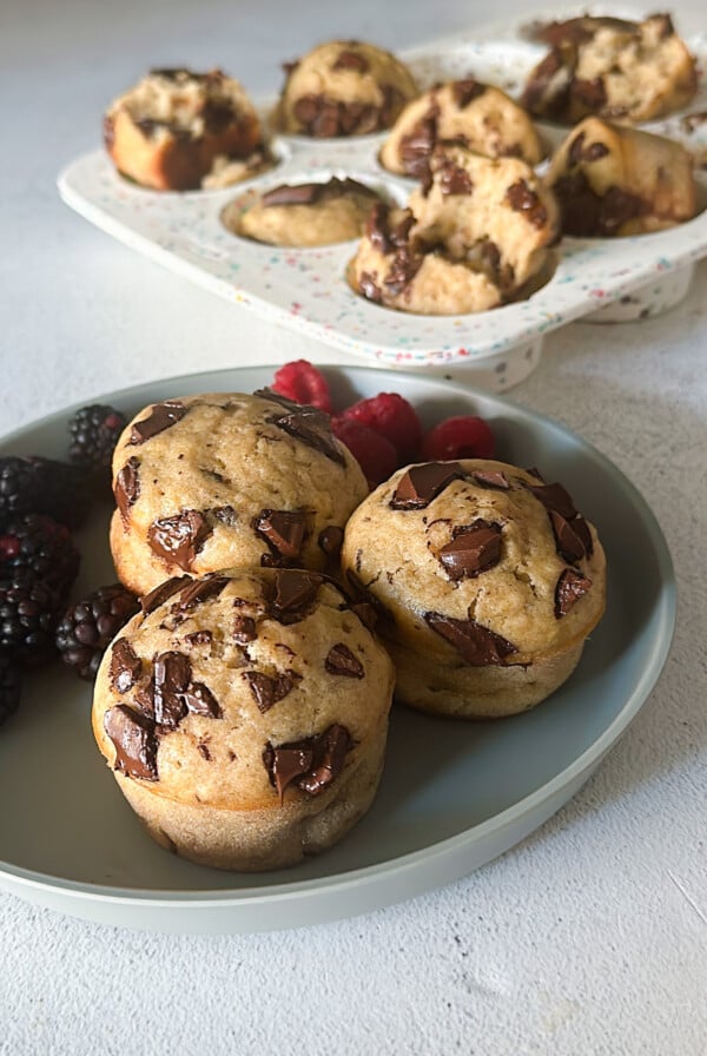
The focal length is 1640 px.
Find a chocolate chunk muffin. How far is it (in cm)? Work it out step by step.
Location: (244, 715)
Endpoints: (237, 569), (253, 869)
Size in pixels = √((253 − 237)² + (869 − 569)²) = 300 px
Actual size ≈ 6.5 cm
Distance from the camera = focal length × actual size ÷ size in pixels = 1640 × 6.5 ÷ 300 = 35.5 cm
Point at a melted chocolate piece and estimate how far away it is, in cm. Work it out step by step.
Location: (470, 640)
Endpoints: (424, 616), (506, 657)
Size in pixels = √((506 − 424)² + (657 − 616)²) = 92 px
Actual size ≈ 2.1 cm
Distance from the camera = focal length × actual size ÷ size in pixels = 1640 × 2.1 ÷ 92 = 37.4 cm
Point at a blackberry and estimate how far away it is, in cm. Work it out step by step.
Location: (93, 627)
Endpoints: (67, 664), (123, 586)
Size in pixels = √((123 − 67)² + (664 − 586)²) = 96 px
Actual size ≈ 2.4 cm
Distance from the camera = focal length × actual size ÷ size in pixels = 1640 × 2.4 ÷ 96 = 41.0 cm
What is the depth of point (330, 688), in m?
0.356
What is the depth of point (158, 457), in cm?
41.0
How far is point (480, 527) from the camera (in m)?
0.384
